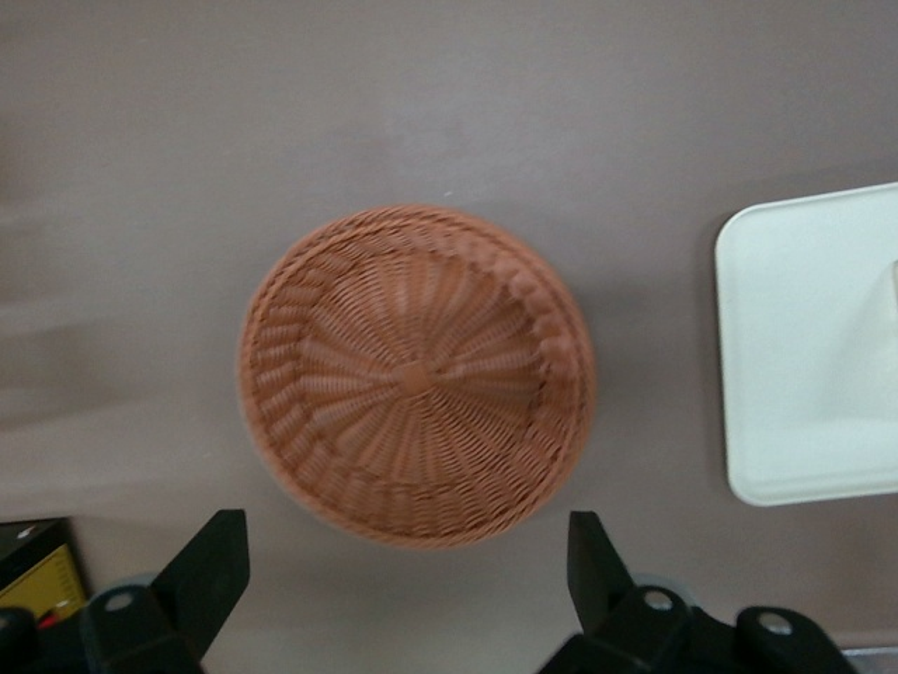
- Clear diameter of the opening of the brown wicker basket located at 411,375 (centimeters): 27.5 cm
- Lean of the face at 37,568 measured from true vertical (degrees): 3 deg
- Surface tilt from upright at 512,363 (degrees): 86 deg
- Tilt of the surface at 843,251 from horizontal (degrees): 0 deg
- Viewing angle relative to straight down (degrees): 14 deg
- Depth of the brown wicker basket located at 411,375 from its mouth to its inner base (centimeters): 4.7 cm
